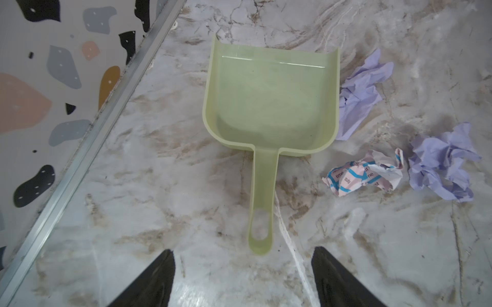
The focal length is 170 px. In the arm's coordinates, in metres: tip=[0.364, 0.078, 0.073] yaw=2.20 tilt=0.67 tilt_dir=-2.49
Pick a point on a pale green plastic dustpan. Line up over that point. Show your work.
Pale green plastic dustpan: pixel (270, 103)
Going straight down, the gripper lands at: (242, 237)
Gap right in the image ~ 0.030 m
Gap up in the image ~ 0.121 m
Image right, in the arm's axes = (cos(yaw), sin(yaw)) = (cos(2.20), sin(2.20)) = (-0.589, 0.808)
Image up, in the arm's axes = (-sin(yaw), cos(yaw)) = (-0.808, -0.589)
Move = gap right * image right + gap up * image up = 0.030 * (-0.589, 0.808) + 0.121 * (-0.808, -0.589) = (-0.115, -0.047) m
New position = tip + move = (0.364, 0.078) + (-0.115, -0.047) = (0.249, 0.031) m
Length of the move = sqrt((-0.115)**2 + (-0.047)**2) = 0.124 m
Lined up already (within 0.02 m)? 0.124 >= 0.02, so no
